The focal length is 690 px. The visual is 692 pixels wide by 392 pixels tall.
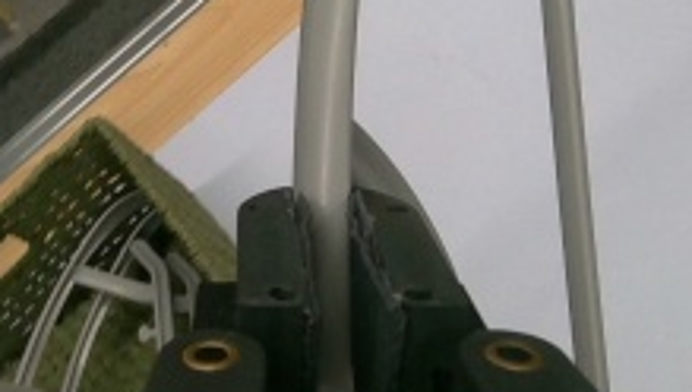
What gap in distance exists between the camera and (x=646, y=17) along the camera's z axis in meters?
0.452

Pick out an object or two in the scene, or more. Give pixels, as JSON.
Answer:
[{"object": "grey hanger", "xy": [327, 67]}]

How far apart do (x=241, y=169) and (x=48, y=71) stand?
1.073 m

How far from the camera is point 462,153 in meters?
0.441

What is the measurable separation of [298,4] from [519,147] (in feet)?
0.690

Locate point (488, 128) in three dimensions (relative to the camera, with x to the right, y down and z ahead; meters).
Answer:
(0.087, -0.042, 0.444)

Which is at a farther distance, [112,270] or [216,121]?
[216,121]

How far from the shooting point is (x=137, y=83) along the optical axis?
21.21 inches

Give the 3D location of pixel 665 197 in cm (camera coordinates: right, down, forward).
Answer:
(17.5, 0.1, 40.6)

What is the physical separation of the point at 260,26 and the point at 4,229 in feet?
0.846

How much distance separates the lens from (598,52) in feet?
1.475

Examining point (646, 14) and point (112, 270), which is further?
point (646, 14)

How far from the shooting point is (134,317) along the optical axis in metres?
0.432

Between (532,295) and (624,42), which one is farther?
(624,42)

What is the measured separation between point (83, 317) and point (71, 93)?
1.003 meters

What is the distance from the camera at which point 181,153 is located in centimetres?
48.4

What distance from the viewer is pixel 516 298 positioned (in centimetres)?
39.9

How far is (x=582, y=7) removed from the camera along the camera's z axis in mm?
464
